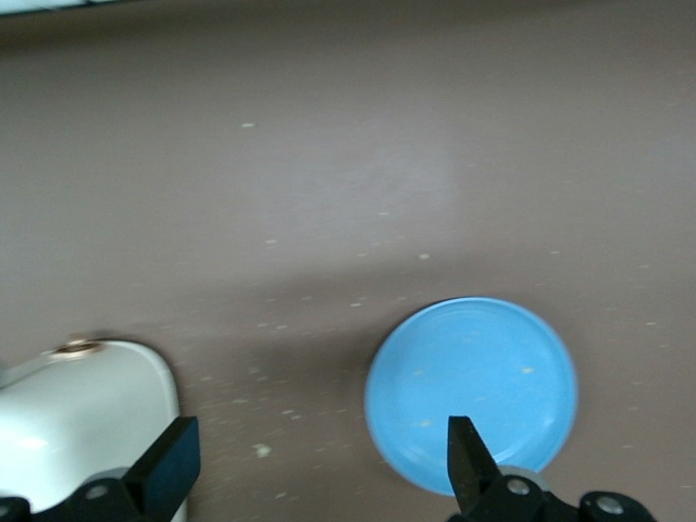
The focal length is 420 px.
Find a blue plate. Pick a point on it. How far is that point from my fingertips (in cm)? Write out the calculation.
Where the fingertips would meet: pixel (325, 424), depth ≈ 16.4 cm
Blue plate: pixel (480, 358), depth ≈ 41.4 cm
Forward = object depth - fingertip depth = 41.4 - 16.4 = 25.0 cm
Right of the fingertips ≈ 13.7 cm
Down from the fingertips ≈ 2.9 cm
Total distance = √(forward² + right² + down²) = √(25.0² + 13.7² + 2.9²) = 28.7 cm
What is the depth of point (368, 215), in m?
0.41
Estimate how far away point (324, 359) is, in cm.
41.9
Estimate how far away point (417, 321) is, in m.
0.40
